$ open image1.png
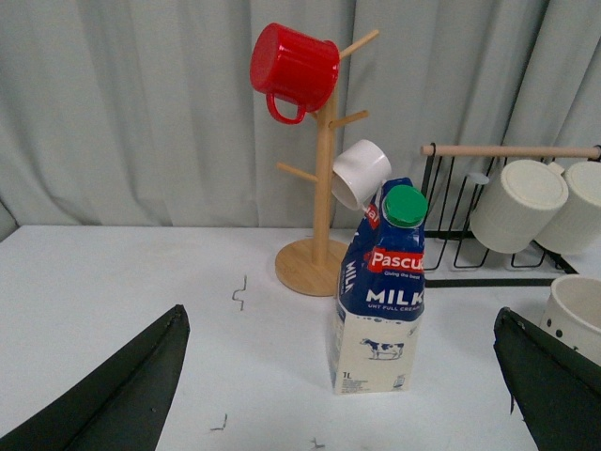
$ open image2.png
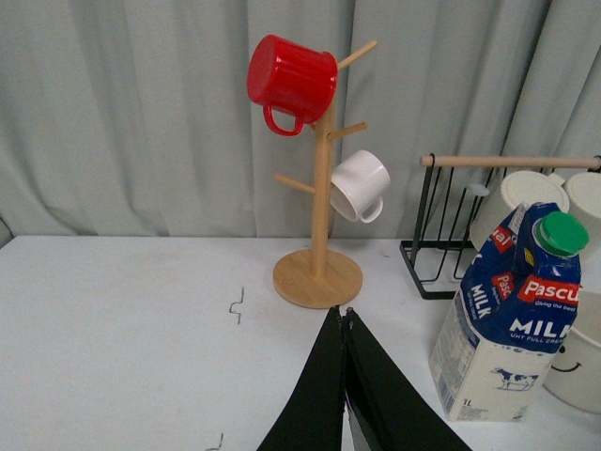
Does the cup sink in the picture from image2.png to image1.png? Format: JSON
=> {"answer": "no"}
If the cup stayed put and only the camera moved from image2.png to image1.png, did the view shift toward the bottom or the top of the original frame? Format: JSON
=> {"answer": "the bottom"}
